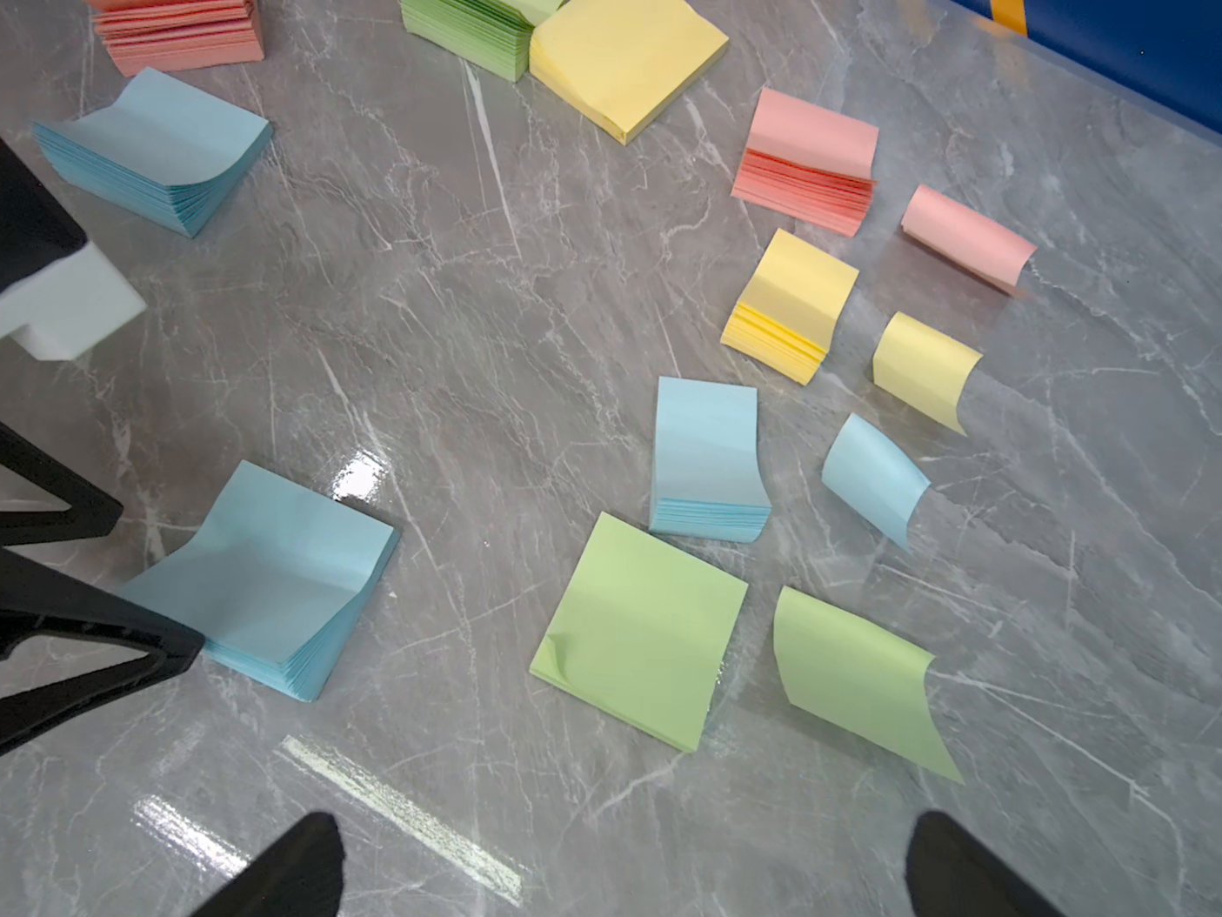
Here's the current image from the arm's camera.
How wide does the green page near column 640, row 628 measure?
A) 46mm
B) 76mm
B)
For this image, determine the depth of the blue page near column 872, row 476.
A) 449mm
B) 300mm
B)
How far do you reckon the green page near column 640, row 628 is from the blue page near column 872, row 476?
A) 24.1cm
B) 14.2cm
B)
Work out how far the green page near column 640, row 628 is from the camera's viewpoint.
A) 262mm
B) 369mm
A)
